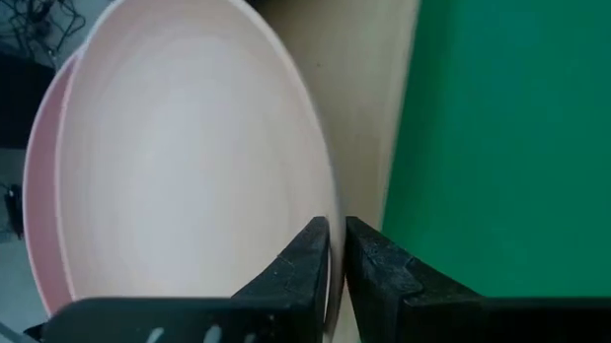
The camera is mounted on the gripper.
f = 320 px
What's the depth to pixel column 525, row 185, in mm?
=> Pixel column 525, row 185 sits about 232 mm away.
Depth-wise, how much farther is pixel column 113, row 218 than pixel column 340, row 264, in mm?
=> Pixel column 113, row 218 sits 86 mm further back.
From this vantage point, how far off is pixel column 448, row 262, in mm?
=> Depth: 251 mm.
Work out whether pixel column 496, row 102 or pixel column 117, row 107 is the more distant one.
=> I think pixel column 496, row 102.
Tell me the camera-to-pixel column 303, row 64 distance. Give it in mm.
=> About 150 mm.
